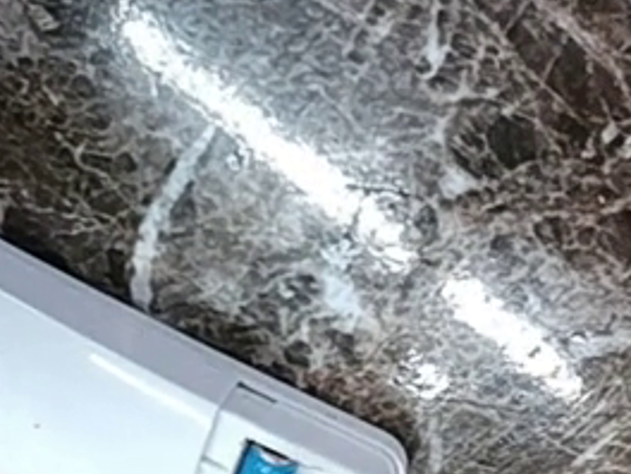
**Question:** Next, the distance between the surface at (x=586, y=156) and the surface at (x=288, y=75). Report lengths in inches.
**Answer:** 2.0

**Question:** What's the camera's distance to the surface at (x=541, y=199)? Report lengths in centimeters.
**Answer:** 12.7

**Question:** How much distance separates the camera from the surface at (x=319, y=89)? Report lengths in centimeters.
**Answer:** 13.1

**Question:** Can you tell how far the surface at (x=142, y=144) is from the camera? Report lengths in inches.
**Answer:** 5.8

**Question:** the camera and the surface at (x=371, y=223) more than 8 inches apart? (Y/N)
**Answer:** N

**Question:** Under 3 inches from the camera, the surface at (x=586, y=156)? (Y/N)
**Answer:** N

